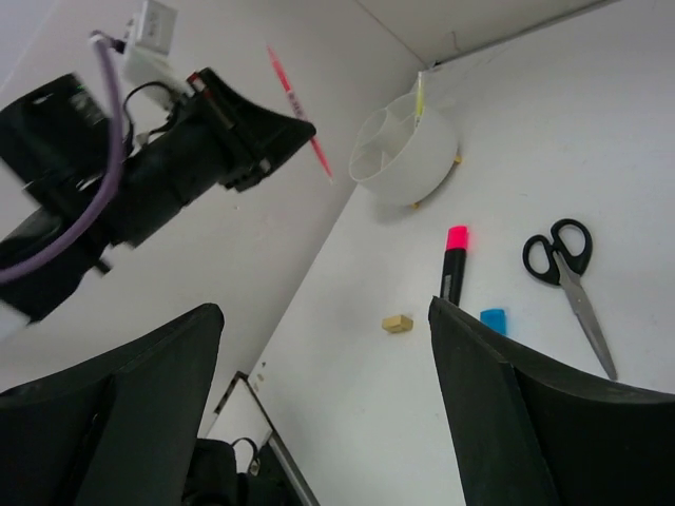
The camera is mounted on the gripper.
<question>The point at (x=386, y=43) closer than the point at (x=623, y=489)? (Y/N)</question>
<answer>N</answer>
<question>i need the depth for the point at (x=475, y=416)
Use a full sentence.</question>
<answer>The distance between the lens and the point at (x=475, y=416) is 0.100 m.</answer>
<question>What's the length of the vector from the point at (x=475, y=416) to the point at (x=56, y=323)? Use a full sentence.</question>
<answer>The real-world distance between the point at (x=475, y=416) and the point at (x=56, y=323) is approximately 0.753 m.</answer>
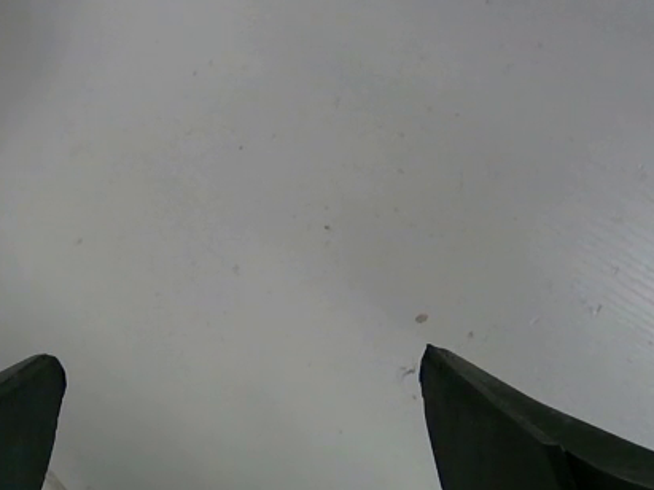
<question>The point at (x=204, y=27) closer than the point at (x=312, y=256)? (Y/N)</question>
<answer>N</answer>
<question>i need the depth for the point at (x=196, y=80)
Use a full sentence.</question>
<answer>The distance between the lens and the point at (x=196, y=80) is 0.392 m.</answer>
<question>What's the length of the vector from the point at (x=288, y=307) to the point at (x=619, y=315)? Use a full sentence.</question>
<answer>The real-world distance between the point at (x=288, y=307) and the point at (x=619, y=315) is approximately 0.158 m.</answer>
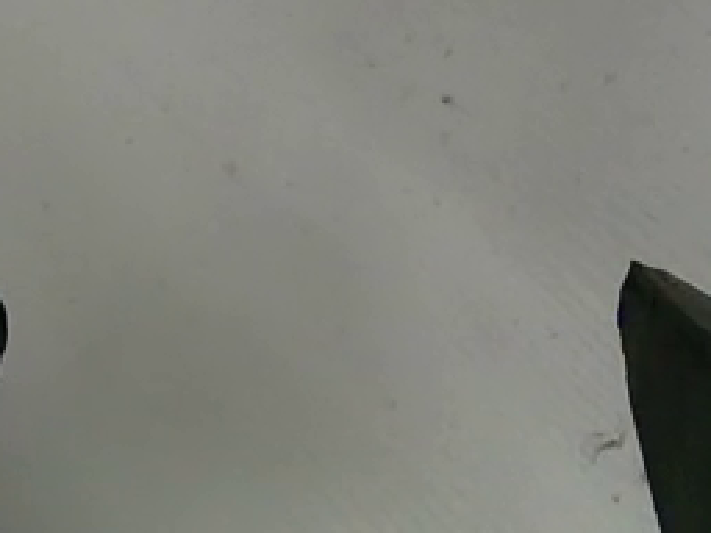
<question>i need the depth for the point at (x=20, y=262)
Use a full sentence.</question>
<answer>The distance between the lens and the point at (x=20, y=262) is 0.286 m.</answer>
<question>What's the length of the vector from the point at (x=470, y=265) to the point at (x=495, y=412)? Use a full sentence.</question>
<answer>The real-world distance between the point at (x=470, y=265) and the point at (x=495, y=412) is approximately 0.035 m.</answer>
